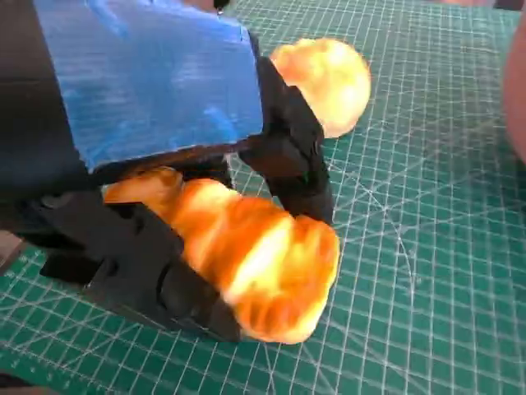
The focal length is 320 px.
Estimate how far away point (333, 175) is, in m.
0.211
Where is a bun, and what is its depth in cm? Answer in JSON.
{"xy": [325, 82], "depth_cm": 19.9}
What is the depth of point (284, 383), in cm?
14.2
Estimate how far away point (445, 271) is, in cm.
17.1
